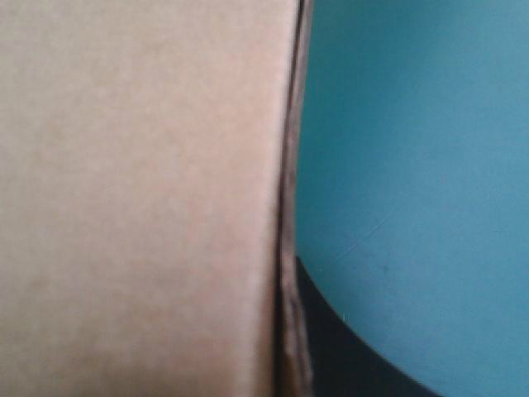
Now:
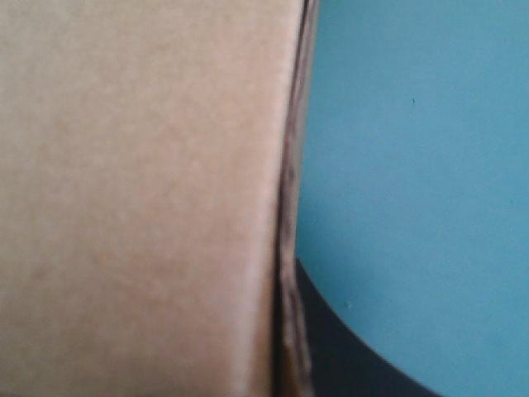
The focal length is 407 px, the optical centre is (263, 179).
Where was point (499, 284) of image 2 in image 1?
out of view
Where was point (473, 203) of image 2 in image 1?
out of view
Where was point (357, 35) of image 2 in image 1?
[442, 50]
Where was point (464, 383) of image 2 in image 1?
out of view
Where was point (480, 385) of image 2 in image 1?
out of view
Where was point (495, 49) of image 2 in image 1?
out of view
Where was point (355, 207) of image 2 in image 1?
[458, 265]
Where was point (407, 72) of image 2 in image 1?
[518, 87]
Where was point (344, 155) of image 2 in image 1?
[435, 192]
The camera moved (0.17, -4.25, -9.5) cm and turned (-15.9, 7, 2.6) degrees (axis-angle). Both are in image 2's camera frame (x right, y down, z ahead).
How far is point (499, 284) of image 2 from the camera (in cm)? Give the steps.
Same point in image 1: out of view, so can't triangulate
Depth ≈ 29.5 cm
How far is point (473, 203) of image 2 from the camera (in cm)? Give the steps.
Same point in image 1: out of view, so can't triangulate
Depth ≈ 30.7 cm
